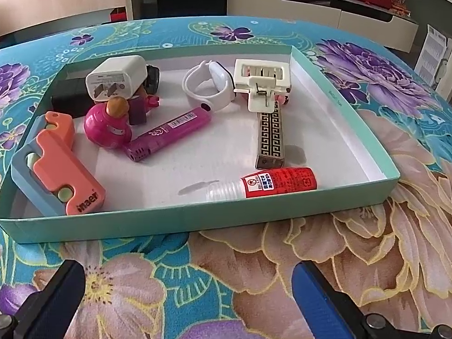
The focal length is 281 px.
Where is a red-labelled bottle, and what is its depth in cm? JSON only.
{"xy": [272, 183], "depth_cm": 17.8}
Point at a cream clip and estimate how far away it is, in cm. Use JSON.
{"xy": [263, 78], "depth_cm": 21.3}
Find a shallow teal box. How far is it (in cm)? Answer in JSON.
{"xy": [197, 222], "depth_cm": 17.5}
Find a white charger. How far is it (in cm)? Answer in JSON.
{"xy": [117, 78], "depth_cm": 21.0}
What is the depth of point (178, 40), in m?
0.382
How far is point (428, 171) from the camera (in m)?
0.202
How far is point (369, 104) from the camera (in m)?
0.272
